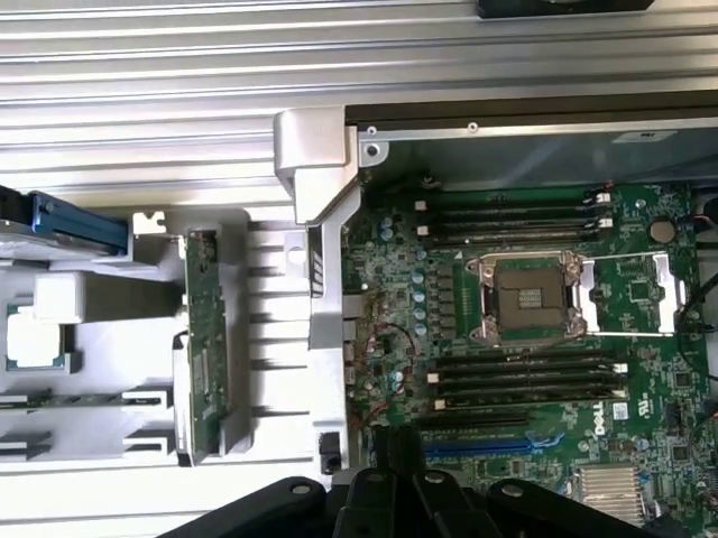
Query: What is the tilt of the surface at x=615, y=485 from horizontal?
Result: 3°.
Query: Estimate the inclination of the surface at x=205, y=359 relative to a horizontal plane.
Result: 86°.
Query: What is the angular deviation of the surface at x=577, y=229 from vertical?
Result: 81°.
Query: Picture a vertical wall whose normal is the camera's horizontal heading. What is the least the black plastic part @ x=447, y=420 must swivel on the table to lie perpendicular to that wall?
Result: 88°.
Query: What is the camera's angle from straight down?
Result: 5°.
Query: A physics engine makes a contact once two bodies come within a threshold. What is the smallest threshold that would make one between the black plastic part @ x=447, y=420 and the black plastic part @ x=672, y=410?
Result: 0.11 meters.
